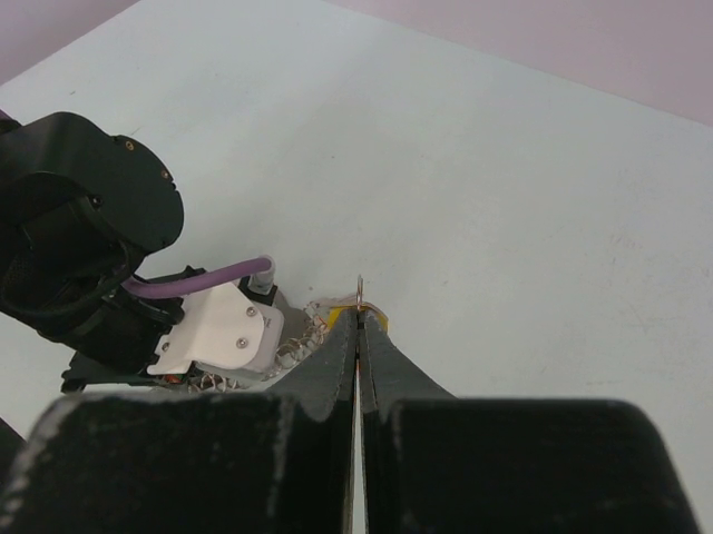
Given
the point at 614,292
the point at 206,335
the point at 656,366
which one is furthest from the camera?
the point at 614,292

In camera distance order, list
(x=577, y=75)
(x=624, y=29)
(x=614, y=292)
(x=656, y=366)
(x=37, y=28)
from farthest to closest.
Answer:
(x=37, y=28)
(x=577, y=75)
(x=624, y=29)
(x=614, y=292)
(x=656, y=366)

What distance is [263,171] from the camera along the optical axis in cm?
51.6

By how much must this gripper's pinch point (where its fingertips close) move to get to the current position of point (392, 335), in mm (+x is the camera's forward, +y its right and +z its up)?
(259, 30, -45)

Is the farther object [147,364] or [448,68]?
[448,68]

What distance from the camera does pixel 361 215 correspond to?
1.577ft

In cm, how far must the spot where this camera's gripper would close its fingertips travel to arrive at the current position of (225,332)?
11.9

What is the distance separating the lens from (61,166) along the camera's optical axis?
0.169 m

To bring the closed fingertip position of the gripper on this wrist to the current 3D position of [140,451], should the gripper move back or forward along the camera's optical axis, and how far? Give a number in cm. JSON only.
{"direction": "back", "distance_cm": 11.7}

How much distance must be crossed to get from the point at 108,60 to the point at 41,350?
0.453m

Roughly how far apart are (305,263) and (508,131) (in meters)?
0.304

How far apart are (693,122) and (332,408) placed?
2.172 feet

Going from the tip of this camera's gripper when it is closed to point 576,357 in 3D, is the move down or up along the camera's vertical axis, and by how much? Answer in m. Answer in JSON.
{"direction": "down", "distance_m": 0.064}

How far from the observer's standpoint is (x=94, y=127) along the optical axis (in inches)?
7.44

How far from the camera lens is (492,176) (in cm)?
50.4

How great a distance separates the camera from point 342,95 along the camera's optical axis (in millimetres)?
581

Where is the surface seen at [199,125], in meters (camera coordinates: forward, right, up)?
(0.560, -0.209, 0.187)

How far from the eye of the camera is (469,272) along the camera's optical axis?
44.1 cm

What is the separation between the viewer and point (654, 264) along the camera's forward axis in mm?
440

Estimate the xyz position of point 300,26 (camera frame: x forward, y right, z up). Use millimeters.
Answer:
(668, -95, 376)

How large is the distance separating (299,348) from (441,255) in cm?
17.3

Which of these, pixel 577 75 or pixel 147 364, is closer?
pixel 147 364

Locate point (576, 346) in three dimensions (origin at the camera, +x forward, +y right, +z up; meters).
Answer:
(0.399, 0.198, -0.071)

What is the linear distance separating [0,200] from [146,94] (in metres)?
0.495

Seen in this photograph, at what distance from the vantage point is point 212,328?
0.243m

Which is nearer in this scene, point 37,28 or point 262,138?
point 262,138

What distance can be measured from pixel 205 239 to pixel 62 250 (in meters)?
0.279
